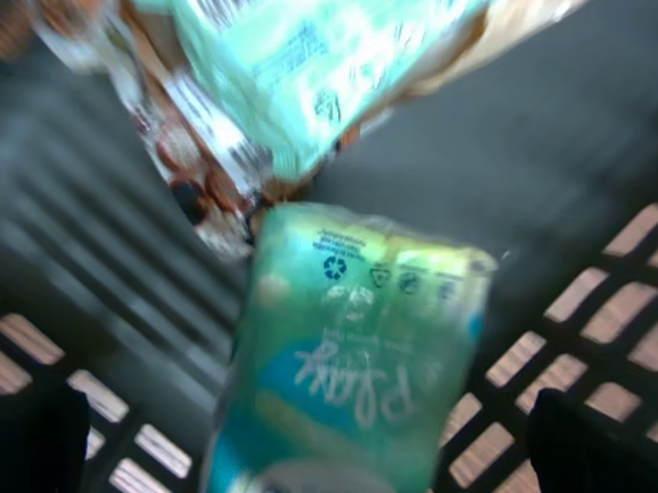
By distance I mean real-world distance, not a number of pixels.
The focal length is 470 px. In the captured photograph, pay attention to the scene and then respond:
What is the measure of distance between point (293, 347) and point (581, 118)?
18.6cm

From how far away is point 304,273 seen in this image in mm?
96

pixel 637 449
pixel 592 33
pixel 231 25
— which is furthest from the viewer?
pixel 592 33

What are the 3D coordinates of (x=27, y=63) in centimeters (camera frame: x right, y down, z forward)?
(-12.2, -7.4, 18.0)

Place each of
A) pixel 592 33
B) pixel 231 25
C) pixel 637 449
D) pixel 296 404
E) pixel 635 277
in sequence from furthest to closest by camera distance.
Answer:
pixel 592 33, pixel 635 277, pixel 231 25, pixel 296 404, pixel 637 449

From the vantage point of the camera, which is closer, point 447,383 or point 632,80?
point 447,383

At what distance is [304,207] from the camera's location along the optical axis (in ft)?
0.338

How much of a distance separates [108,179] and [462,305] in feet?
0.543

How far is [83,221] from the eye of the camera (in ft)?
0.656

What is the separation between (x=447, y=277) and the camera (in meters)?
0.100

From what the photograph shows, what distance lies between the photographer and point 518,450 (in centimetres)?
16.7

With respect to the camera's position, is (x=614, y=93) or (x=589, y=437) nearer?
(x=589, y=437)

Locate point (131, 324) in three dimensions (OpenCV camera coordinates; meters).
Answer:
(-0.090, 0.035, 0.206)

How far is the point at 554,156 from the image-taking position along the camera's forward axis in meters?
0.215

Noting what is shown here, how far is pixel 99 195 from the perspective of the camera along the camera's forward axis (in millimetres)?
200

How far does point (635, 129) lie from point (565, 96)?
0.036 meters

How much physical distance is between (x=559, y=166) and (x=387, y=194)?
0.079m

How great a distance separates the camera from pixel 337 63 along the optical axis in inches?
5.97

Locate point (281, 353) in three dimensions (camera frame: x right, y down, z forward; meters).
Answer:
(-0.010, 0.022, 0.098)

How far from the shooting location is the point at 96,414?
178mm

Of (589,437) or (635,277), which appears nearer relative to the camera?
(589,437)

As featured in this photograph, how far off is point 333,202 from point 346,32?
0.253 feet
